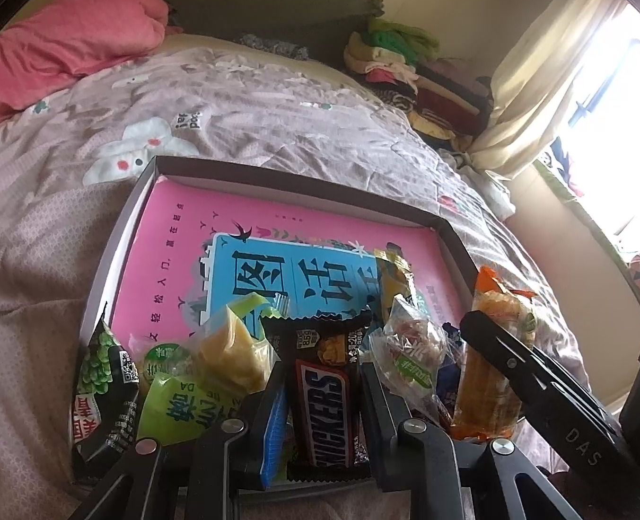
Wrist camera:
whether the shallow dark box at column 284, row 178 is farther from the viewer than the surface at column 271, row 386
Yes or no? Yes.
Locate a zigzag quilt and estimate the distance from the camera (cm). There isn't a zigzag quilt in this view.
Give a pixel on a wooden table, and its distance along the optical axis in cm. I don't see the wooden table anywhere in the frame.
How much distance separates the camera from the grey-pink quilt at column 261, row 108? About 45.5 cm.
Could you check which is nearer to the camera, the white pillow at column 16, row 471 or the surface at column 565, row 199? I can't tell, because I don't see any white pillow.
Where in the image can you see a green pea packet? column 103, row 387
